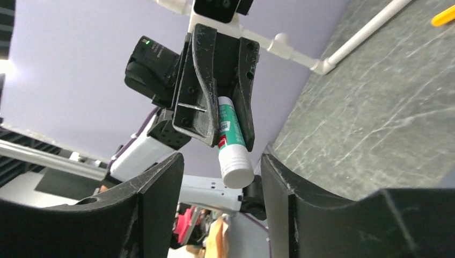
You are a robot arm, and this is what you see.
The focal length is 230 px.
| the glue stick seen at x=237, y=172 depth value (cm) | 14 |
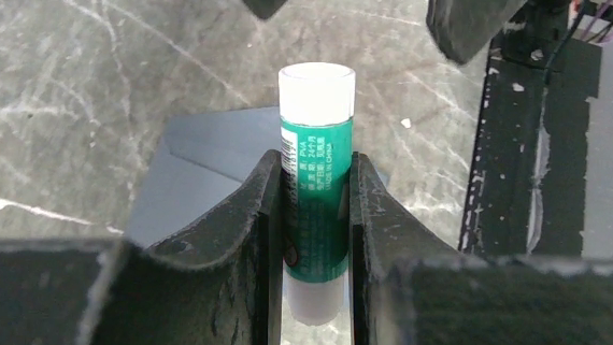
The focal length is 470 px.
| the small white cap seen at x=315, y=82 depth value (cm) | 11 |
